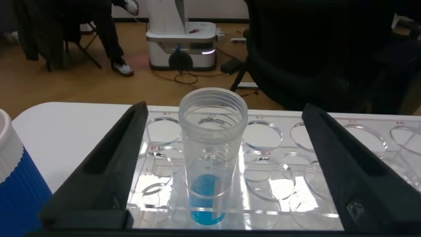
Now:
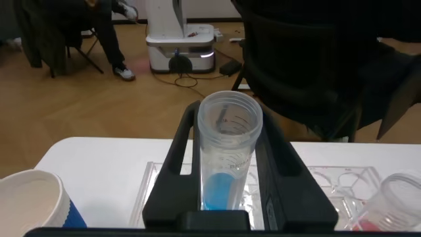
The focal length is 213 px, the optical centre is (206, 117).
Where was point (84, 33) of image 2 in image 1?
[83, 28]
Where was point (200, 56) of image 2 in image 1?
[202, 53]
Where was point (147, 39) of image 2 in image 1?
[147, 34]
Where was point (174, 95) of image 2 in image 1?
[173, 91]
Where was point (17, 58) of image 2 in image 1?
[13, 52]
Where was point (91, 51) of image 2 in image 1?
[90, 45]
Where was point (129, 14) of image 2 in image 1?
[129, 7]
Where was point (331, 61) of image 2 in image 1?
[343, 43]
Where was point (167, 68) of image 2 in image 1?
[167, 65]
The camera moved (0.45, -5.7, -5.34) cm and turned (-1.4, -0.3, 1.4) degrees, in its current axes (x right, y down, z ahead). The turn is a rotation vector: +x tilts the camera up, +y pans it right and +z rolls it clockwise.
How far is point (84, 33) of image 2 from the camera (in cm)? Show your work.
Match in image 1: (83, 28)
Lens distortion: small
With the camera's turn undone = (83, 28) rotated by (1.4, 0.3, -1.4) degrees = (81, 25)
Parallax in y = 25 - 33 = -8 px, too small to triangulate
Estimated depth ~ 255.9 cm
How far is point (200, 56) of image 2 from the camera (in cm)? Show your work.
Match in image 1: (202, 53)
Lens distortion: small
With the camera's turn undone = (202, 53) rotated by (1.4, 0.3, -1.4) degrees = (201, 47)
Parallax in y = 47 - 56 = -9 px, too small to triangulate
Estimated depth ~ 178.6 cm
